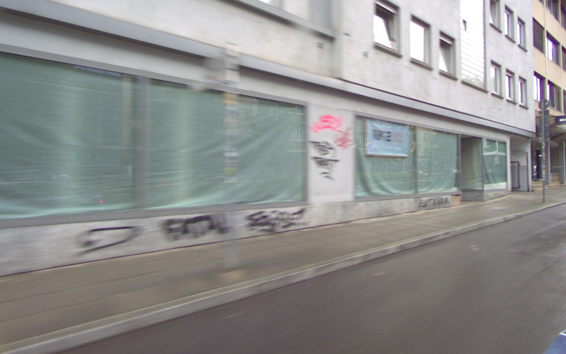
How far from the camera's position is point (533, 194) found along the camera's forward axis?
15.1 m

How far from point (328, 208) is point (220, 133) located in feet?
10.1

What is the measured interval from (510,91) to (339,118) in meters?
12.3

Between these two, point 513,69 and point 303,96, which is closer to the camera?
point 303,96

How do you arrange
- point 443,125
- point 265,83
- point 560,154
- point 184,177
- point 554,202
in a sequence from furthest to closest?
point 560,154
point 554,202
point 443,125
point 265,83
point 184,177

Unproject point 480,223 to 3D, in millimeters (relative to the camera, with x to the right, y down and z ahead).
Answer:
(4681, 1043, 8252)

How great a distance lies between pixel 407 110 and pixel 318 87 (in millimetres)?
3681

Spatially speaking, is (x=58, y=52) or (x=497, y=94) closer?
(x=58, y=52)

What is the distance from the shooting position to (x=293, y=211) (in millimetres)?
7229

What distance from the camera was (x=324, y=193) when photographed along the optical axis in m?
7.90

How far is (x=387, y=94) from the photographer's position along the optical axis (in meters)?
9.11

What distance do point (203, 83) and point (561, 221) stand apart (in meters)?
9.73

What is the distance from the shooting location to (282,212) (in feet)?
23.1

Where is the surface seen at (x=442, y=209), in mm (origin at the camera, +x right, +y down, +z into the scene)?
(4736, 930, 10382)

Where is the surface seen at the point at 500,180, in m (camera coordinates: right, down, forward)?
(9.18, 0.13, 14.65)

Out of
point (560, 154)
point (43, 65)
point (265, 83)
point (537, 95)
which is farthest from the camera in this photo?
point (560, 154)

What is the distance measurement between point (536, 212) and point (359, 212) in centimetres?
610

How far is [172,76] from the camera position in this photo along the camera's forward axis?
18.5 feet

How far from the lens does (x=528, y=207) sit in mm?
10965

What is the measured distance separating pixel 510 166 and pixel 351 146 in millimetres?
10729

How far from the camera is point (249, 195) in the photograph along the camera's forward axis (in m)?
6.60

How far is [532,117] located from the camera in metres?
16.9

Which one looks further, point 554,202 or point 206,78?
point 554,202
